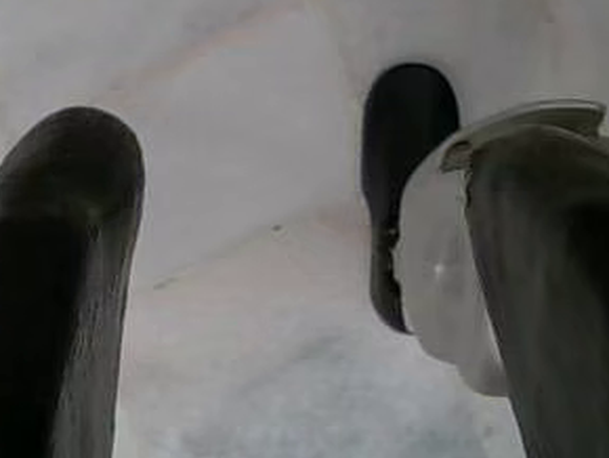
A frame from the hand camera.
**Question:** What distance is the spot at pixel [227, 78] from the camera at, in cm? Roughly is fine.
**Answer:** I'd say 62 cm.

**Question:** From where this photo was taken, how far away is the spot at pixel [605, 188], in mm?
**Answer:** That's 81 mm.

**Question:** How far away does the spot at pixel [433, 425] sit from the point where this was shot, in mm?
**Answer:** 663 mm.

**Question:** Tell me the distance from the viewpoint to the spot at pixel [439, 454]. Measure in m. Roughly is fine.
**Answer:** 0.67 m or so.

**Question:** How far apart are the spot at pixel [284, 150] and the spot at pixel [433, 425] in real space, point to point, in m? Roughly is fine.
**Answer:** Approximately 0.23 m.

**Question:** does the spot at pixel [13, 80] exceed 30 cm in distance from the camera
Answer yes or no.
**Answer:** yes

